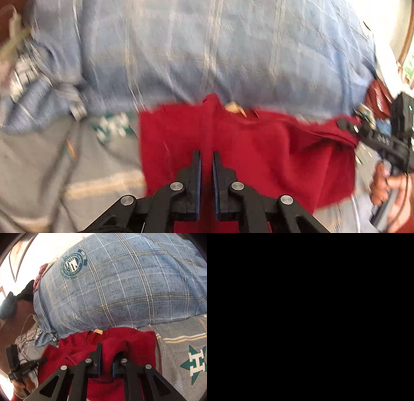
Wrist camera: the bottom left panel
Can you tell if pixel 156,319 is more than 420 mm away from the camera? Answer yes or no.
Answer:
no
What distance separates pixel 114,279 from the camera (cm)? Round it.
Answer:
Somewhere near 24 cm.
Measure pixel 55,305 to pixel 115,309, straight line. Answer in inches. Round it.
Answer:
Roughly 13 in in a straight line.
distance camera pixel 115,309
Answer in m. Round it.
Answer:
Somewhere near 0.27 m.
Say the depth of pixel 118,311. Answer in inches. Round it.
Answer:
Its depth is about 11 in.
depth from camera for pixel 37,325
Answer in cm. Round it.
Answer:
About 50 cm.
